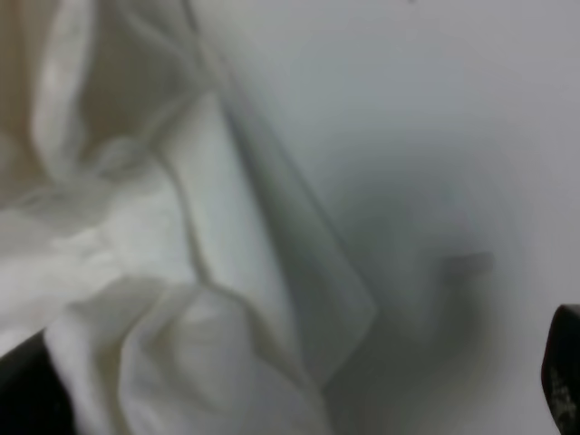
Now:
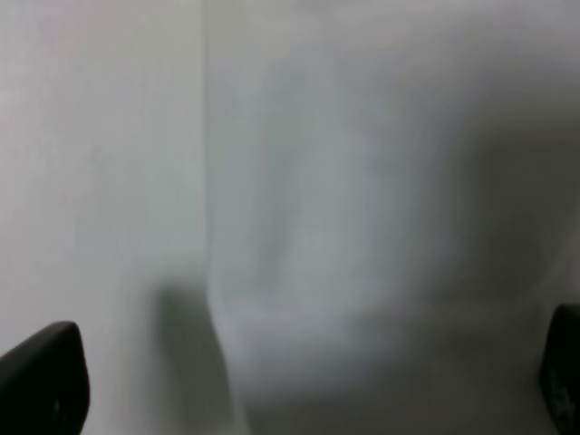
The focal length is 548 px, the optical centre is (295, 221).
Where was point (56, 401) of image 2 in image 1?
on the gripper
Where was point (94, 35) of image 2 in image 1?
out of view
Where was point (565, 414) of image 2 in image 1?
on the gripper
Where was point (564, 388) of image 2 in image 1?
on the gripper
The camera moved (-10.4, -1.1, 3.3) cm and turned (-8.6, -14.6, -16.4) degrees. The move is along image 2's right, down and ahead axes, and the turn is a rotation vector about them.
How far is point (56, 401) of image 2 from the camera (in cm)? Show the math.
Match in image 1: it moves with the camera, so can't triangulate
Estimated depth ≈ 9.2 cm
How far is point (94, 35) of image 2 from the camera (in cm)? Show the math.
Match in image 1: out of view, so can't triangulate
Estimated depth ≈ 14.0 cm
